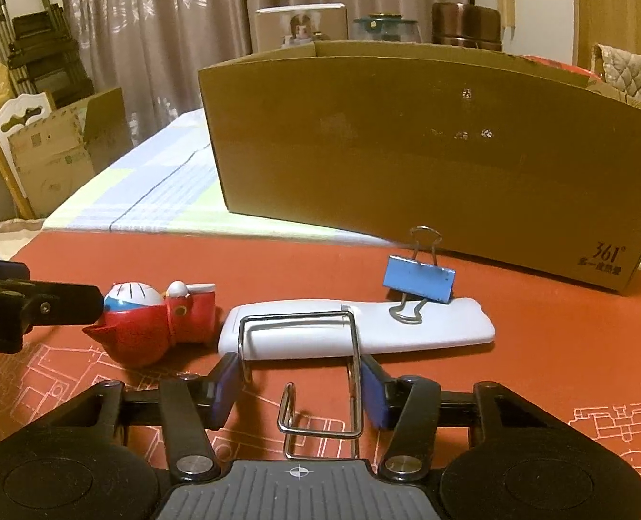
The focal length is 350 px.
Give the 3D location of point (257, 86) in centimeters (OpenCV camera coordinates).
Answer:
(-4.2, -12.0, 22.2)

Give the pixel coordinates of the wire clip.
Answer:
(300,314)

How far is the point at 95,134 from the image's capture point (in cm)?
90.9

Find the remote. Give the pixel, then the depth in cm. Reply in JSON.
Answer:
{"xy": [433, 328], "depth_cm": 17.6}

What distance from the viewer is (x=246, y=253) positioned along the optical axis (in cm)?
26.3

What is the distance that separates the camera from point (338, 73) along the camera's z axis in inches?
7.71

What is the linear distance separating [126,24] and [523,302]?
185.3 cm

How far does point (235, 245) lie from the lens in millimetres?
272

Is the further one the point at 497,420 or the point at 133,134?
the point at 133,134

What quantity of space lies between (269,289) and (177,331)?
0.072m

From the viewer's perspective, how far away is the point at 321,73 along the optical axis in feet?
0.655

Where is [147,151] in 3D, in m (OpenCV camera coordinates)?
(-0.265, -0.173, 0.488)

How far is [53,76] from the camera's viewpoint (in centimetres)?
122.4

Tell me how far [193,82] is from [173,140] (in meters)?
1.138

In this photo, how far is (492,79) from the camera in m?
0.161

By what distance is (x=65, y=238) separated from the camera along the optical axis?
0.309m

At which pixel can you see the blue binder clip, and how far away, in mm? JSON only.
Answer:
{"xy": [420, 279], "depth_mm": 198}

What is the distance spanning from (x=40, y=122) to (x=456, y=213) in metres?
1.245

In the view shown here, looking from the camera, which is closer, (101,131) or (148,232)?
(148,232)

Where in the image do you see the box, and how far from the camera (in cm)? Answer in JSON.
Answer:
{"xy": [419, 152], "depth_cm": 20.9}

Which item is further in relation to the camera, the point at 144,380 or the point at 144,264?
the point at 144,264
